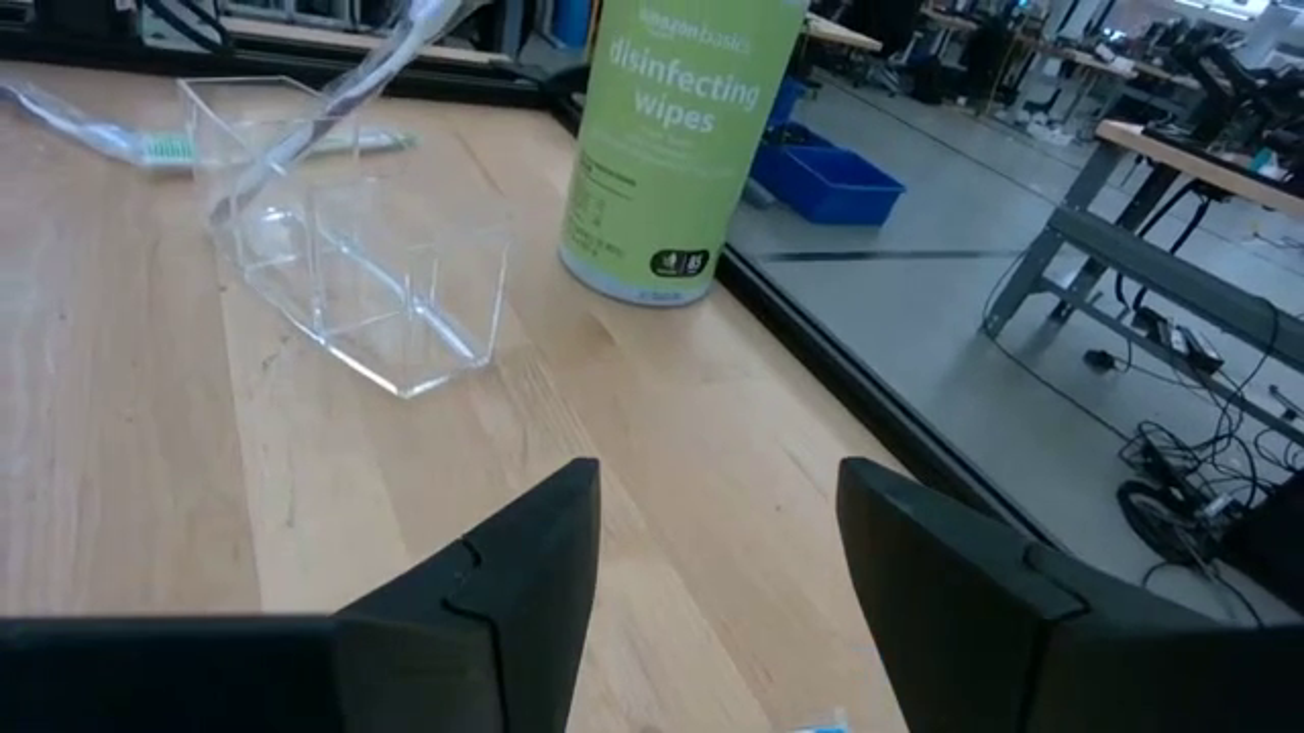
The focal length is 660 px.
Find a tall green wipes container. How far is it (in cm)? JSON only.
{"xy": [689, 53], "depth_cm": 32.2}
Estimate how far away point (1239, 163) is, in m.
2.019
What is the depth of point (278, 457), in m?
0.253
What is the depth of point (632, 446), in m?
0.310
